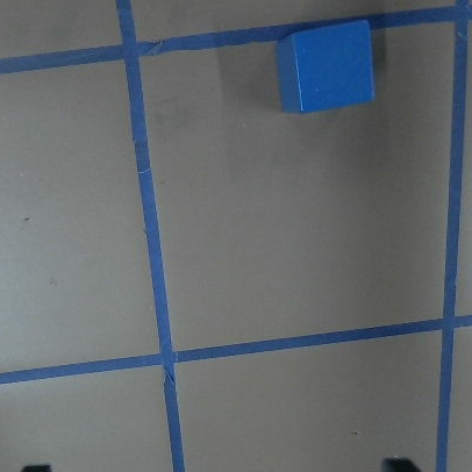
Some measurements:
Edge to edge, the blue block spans 61 millimeters.
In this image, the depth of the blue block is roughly 341 millimeters.
